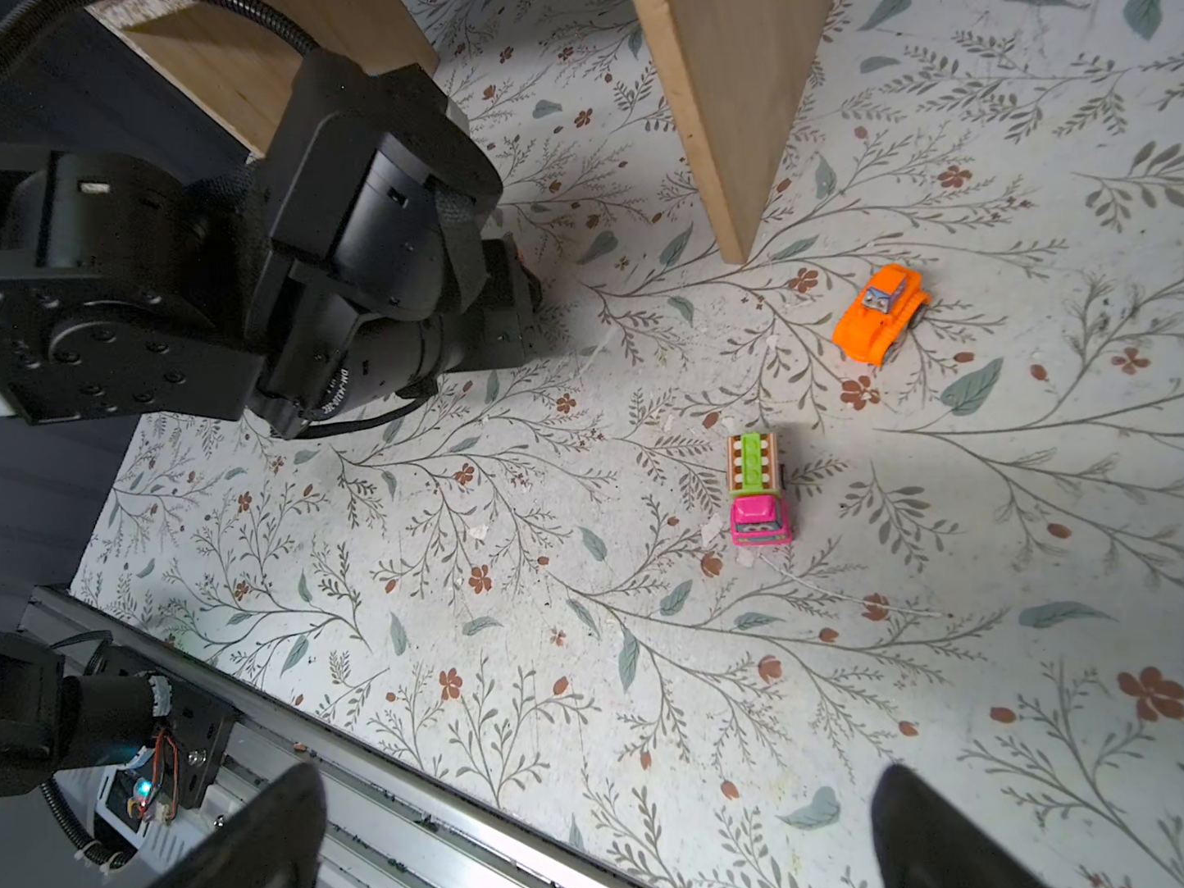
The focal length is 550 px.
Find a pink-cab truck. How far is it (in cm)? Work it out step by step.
Pixel: (762, 524)
Endpoints: (747, 434), (763, 544)
Span in the image = √((763 - 747)² + (544 - 434)²) = 111 px
Real span ≈ 5.3 cm
Distance = focal length · real span / span in the image = 550 · 5.3 / 111 = 26.3 cm
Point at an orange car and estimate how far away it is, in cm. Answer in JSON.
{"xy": [887, 309], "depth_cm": 27.2}
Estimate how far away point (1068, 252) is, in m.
0.269
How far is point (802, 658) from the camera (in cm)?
26.9
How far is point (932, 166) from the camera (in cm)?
31.0
